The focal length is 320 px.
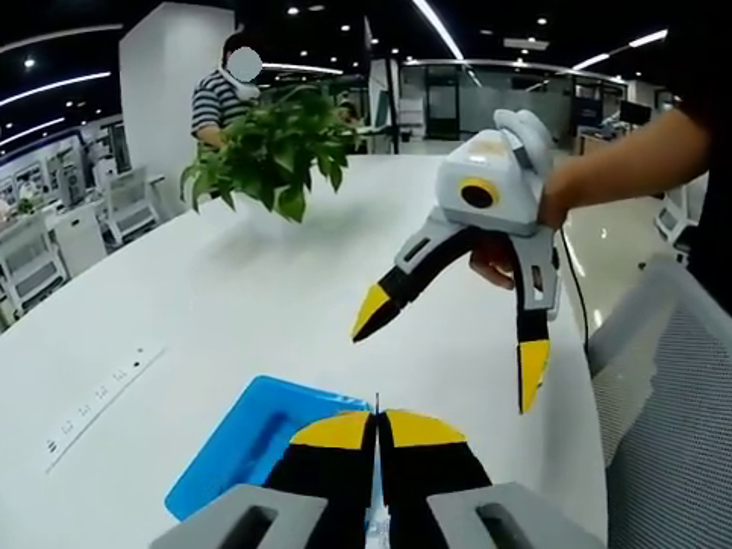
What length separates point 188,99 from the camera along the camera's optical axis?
2464mm

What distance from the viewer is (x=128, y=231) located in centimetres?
202.0

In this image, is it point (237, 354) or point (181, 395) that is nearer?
point (181, 395)

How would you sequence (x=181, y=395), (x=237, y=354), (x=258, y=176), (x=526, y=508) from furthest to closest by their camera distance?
(x=258, y=176) → (x=237, y=354) → (x=181, y=395) → (x=526, y=508)

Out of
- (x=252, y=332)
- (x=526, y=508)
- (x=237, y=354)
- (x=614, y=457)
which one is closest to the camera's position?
(x=526, y=508)

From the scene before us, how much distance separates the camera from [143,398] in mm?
320

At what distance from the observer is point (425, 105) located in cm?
544.9

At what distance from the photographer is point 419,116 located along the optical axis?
5574 millimetres

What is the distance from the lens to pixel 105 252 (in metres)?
1.851

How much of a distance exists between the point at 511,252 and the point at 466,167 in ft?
0.256

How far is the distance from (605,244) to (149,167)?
4.538 m

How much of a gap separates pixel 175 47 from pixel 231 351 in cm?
333.3

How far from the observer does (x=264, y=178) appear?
1.947 feet

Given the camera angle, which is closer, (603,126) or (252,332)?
(252,332)

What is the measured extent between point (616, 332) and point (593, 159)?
221 millimetres

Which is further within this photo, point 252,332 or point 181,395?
point 252,332

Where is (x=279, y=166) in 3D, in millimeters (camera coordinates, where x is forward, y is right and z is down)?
(589, -171, -212)

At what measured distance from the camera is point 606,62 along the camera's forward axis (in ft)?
11.978

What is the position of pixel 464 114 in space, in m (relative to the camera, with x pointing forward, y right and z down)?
(5.340, 1.858, -3.034)

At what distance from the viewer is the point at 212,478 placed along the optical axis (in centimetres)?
21.6

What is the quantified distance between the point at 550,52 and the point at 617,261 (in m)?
4.661

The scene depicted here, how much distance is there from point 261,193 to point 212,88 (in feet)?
3.332

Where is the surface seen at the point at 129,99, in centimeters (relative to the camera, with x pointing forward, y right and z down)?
(233.7, -255.4, -184.3)
